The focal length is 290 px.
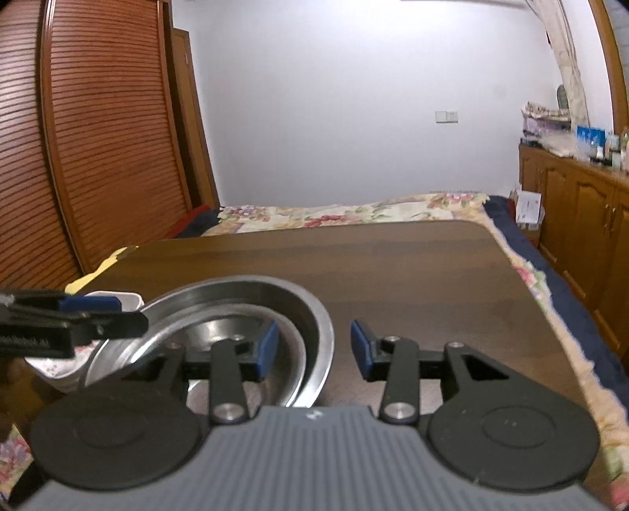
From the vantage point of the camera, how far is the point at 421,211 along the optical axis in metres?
1.247

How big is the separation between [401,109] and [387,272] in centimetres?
193.5

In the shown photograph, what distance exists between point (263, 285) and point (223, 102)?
7.983 feet

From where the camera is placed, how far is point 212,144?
228.3 centimetres

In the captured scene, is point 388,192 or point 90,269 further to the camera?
point 388,192

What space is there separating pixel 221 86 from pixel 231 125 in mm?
370

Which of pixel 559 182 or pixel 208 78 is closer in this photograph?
pixel 559 182

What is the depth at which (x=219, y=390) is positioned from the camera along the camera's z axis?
6.6 cm

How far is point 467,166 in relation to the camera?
1.873 meters

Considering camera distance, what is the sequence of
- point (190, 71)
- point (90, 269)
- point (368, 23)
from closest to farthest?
point (90, 269), point (368, 23), point (190, 71)

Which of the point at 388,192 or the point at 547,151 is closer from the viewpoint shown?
the point at 547,151

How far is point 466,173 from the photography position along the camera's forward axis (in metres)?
1.901

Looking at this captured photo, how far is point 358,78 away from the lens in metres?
1.785

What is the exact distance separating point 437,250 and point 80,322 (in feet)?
1.176

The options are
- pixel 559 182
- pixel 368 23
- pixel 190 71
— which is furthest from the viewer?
pixel 190 71

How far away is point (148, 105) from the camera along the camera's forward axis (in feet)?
3.413

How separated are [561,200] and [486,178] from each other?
0.744m

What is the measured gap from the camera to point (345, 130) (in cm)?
199.3

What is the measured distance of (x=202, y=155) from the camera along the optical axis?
222.5cm

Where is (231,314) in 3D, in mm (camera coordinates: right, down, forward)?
(-57, 37, 188)

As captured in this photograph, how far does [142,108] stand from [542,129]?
2322 mm

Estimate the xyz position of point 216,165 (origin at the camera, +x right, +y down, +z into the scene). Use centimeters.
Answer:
(-88.7, -83.1, 236.8)

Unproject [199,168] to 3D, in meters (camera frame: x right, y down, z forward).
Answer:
(-0.977, -0.755, 2.192)
